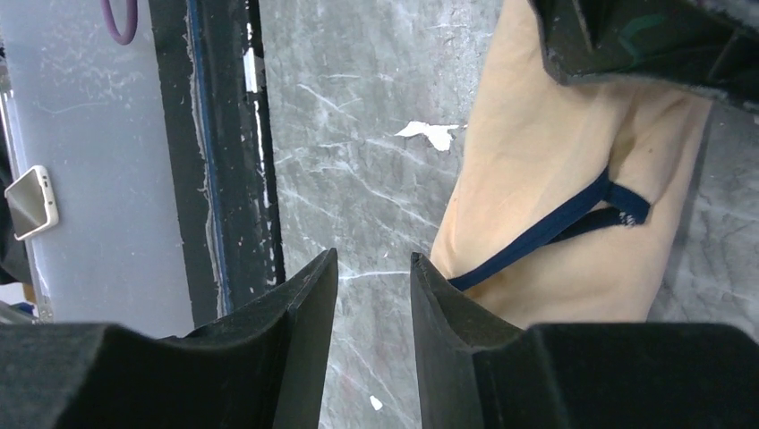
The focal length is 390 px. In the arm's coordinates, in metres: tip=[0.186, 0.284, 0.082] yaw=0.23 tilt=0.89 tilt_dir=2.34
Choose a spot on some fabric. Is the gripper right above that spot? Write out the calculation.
Fabric: at (562, 140)
Where the gripper would land: (437, 236)
Error right in the picture: about 0.058 m
Error up in the picture: about 0.046 m
Picture right, in the arm's axes = (cos(yaw), sin(yaw)) = (cos(0.23), sin(0.23)) = (0.974, 0.228)
Picture up, in the arm's axes = (-sin(yaw), cos(yaw)) = (-0.228, 0.974)
Move = error right * picture right + error up * picture up = 0.058 * (0.974, 0.228) + 0.046 * (-0.228, 0.974) = (0.046, 0.058) m
Goal = tip + move = (0.186, 0.284) + (0.046, 0.058) = (0.232, 0.342) m
Distance to move = sqrt(0.046^2 + 0.058^2) = 0.074 m
Lined up (within 0.02 m)? 0.074 >= 0.02, so no
